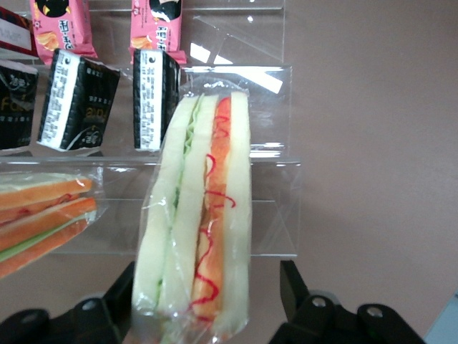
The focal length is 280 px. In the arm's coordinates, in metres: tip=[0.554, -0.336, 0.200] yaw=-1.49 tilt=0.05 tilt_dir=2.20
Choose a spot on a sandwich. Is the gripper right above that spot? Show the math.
Sandwich: pixel (194, 216)
Spot straight below the gripper: (214, 267)
Gap right in the picture ≈ -0.007 m
Gap up in the picture ≈ 0.035 m
Picture right, in the arm's axes = (cos(yaw), sin(yaw)) = (cos(-1.49), sin(-1.49)) = (0.081, -0.997)
Picture up, in the arm's axes = (-sin(yaw), cos(yaw)) = (0.997, 0.081)
Move = gap right * picture right + gap up * picture up = -0.007 * (0.081, -0.997) + 0.035 * (0.997, 0.081) = (0.034, 0.010) m
Goal = tip + move = (0.554, -0.336) + (0.034, 0.010) = (0.588, -0.326) m
Distance to move = sqrt(0.034^2 + 0.010^2) = 0.035 m
Lined up (within 0.02 m)? 0.035 >= 0.02, so no
